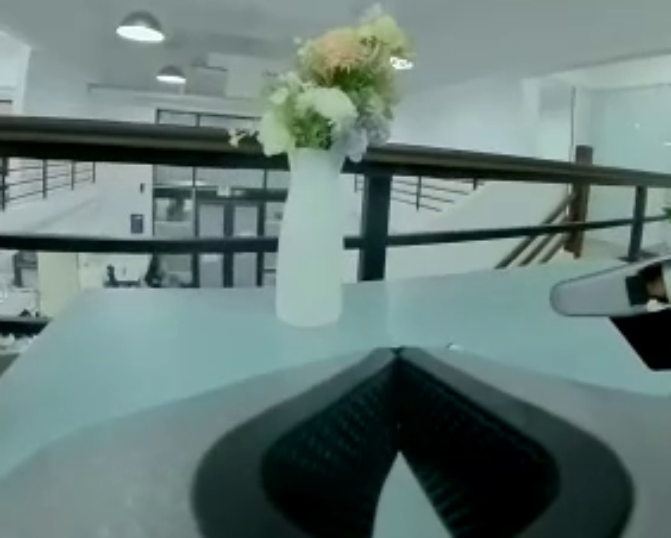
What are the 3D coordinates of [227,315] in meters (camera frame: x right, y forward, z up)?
(-0.148, 0.503, -0.066)

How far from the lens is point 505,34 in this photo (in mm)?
3368

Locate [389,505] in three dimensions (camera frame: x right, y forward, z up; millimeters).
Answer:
(31, 234, -163)

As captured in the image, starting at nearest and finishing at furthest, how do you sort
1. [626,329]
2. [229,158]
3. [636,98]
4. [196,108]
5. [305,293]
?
[626,329] → [305,293] → [229,158] → [636,98] → [196,108]

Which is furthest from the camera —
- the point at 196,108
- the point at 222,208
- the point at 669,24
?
the point at 222,208

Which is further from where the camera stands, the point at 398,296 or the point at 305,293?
the point at 398,296

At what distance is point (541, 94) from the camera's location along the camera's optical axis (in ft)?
12.581

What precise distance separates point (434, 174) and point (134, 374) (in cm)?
77.8

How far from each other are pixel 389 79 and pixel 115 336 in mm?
468

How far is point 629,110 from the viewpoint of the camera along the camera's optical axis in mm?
3653

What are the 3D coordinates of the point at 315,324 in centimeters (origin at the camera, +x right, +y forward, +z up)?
(-2.7, 49.4, -7.5)

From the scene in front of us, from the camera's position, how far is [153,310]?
49.5 centimetres

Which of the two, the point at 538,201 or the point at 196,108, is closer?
the point at 538,201

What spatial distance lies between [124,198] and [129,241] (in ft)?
21.255

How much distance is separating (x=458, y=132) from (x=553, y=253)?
260.7 cm

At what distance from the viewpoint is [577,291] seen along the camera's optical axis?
21.6 cm

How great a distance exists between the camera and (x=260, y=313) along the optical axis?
0.520 meters

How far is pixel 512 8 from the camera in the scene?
3.141m

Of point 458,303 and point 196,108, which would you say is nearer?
point 458,303

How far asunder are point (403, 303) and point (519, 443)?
0.514 metres

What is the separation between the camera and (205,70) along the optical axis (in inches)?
216.35

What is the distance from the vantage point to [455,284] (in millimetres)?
665

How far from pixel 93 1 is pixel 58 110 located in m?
1.790
